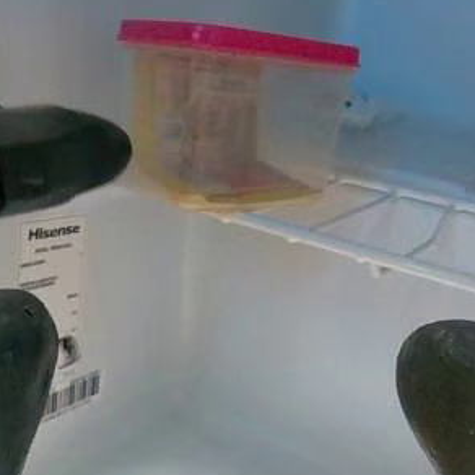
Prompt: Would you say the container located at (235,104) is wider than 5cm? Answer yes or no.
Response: yes

